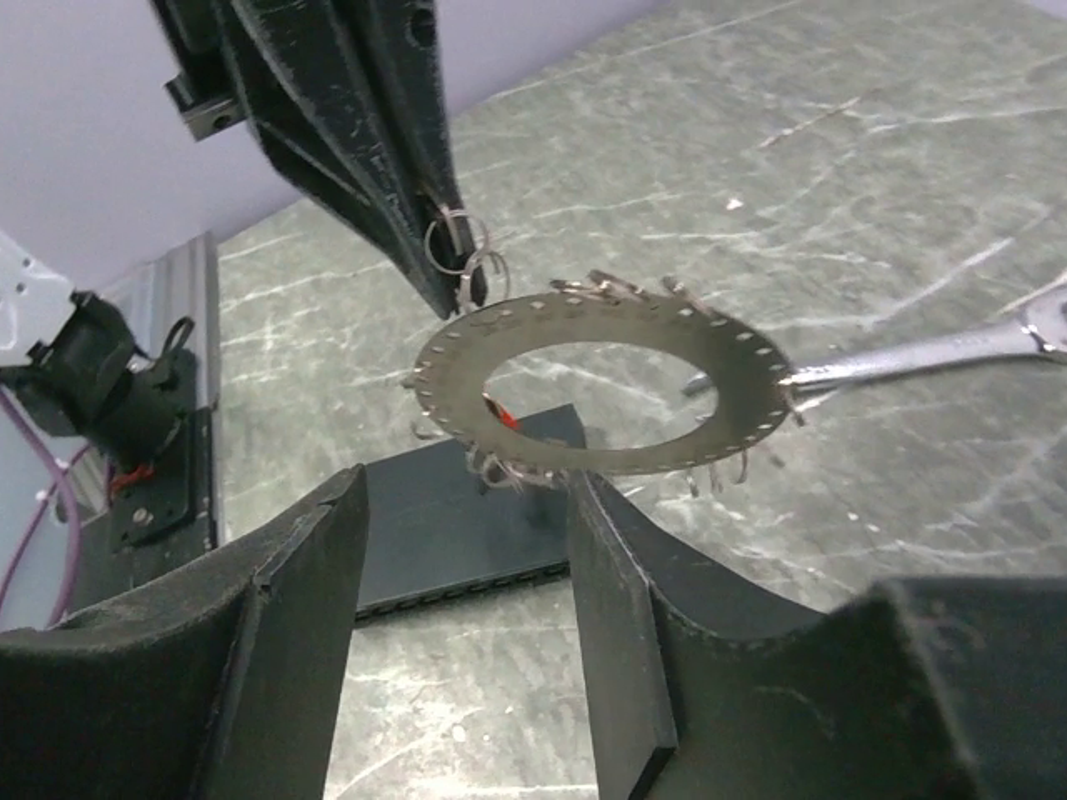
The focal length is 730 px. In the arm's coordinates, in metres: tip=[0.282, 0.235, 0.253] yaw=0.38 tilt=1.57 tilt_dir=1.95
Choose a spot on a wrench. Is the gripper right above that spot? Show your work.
Wrench: pixel (1041, 334)
Where the gripper would land: (672, 767)
Error right in the image: about 0.224 m
Error up in the image: about 0.185 m
Image right, in the arm's axes = (cos(yaw), sin(yaw)) = (cos(0.38), sin(0.38)) = (0.929, 0.371)
Image up, in the arm's axes = (-sin(yaw), cos(yaw)) = (-0.371, 0.929)
Move = error right * image right + error up * image up = 0.224 * (0.929, 0.371) + 0.185 * (-0.371, 0.929) = (0.139, 0.255) m
New position = tip + move = (0.282, 0.235) + (0.139, 0.255) = (0.421, 0.490) m
Distance to move = sqrt(0.139^2 + 0.255^2) = 0.290 m
Lined up (within 0.02 m)? 0.290 >= 0.02, so no
